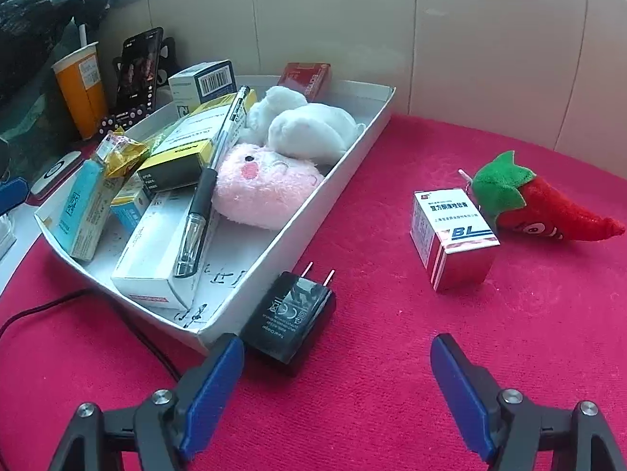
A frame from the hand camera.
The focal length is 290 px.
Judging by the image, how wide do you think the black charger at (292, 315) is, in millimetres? 31 millimetres
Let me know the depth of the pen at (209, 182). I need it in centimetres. 15 centimetres
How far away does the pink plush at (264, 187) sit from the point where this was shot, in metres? 0.15 metres
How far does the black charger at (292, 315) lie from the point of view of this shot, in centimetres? 13 centimetres
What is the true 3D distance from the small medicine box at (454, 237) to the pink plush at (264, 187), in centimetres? 10 centimetres
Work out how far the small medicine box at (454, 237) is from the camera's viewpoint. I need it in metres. 0.14 metres
